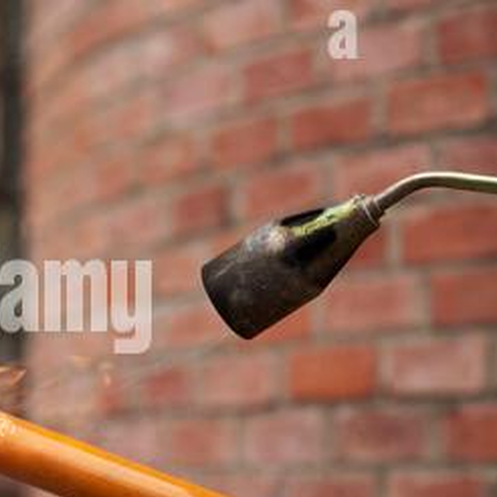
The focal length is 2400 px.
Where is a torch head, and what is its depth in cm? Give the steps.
Pixel: (285, 263)
Edges: (217, 308), (372, 203)
Size in the image = √((372 - 217)² + (308 - 203)²) = 187 px
Real size ≈ 12.3 cm
Distance from the camera = focal length × real size / size in the image = 2400 × 12.3 / 187 = 157.9 cm
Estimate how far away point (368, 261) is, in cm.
241.7
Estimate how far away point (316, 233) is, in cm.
156.0
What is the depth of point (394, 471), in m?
2.386
